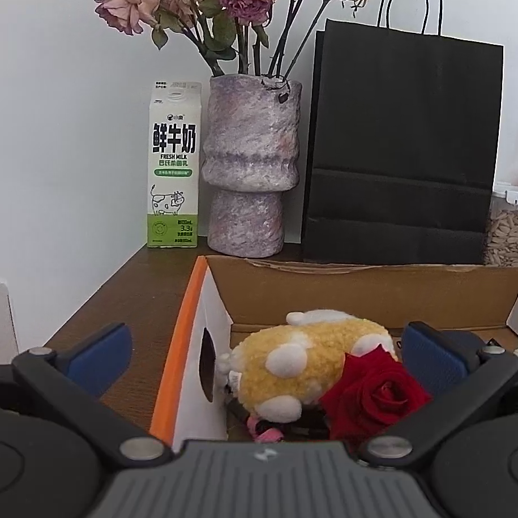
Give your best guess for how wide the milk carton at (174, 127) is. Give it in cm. 6.9 cm
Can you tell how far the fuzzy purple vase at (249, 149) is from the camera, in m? 0.523 m
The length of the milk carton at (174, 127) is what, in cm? 23.2 cm
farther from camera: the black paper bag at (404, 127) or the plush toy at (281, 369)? The black paper bag
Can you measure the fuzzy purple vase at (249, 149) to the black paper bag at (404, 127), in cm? 20.3 cm
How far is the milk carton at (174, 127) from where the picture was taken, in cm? 55.2 cm
